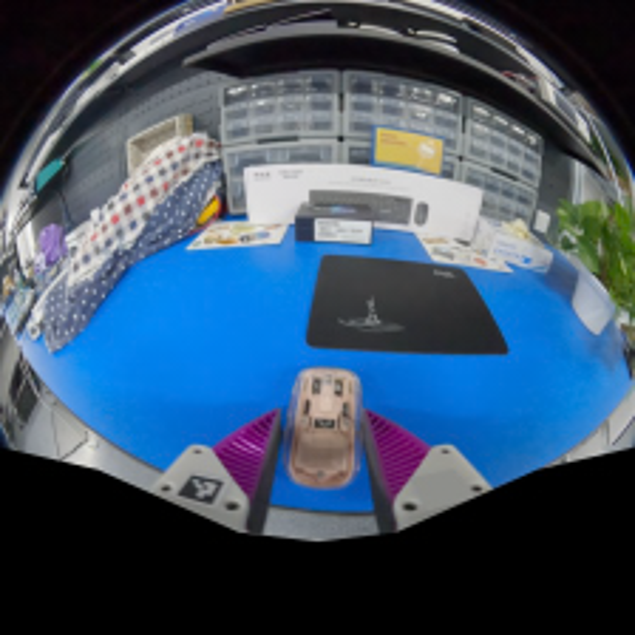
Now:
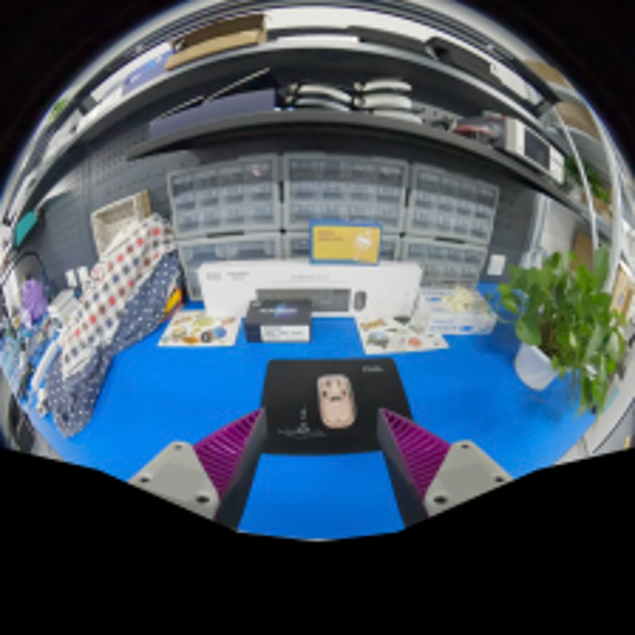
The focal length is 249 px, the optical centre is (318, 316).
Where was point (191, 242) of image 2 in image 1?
[238, 148]
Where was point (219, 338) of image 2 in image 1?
[262, 239]
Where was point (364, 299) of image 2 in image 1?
[426, 212]
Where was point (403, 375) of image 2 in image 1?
[477, 285]
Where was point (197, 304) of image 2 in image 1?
[236, 217]
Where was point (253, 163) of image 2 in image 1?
[313, 76]
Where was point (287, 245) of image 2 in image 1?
[345, 152]
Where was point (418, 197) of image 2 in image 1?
[473, 126]
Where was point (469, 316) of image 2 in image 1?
[529, 246]
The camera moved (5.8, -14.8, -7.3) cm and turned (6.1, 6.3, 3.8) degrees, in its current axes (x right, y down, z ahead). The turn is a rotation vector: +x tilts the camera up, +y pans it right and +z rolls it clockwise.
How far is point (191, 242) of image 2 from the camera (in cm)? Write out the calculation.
Same point in image 1: (238, 148)
Lens distortion: too large to triangulate
Depth: about 56.5 cm
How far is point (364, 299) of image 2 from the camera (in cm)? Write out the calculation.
Same point in image 1: (426, 212)
Lens distortion: too large to triangulate
Depth: about 59.7 cm
